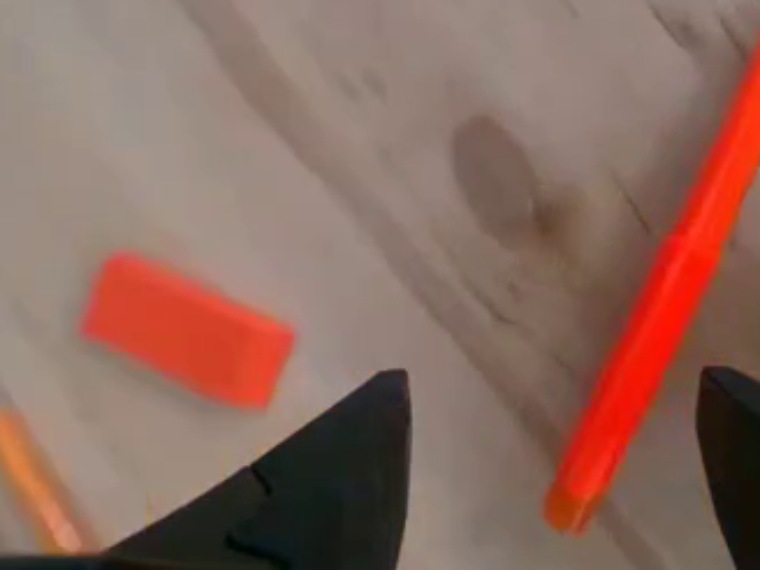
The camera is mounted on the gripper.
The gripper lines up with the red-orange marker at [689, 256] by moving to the right.
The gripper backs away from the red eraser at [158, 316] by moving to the right.
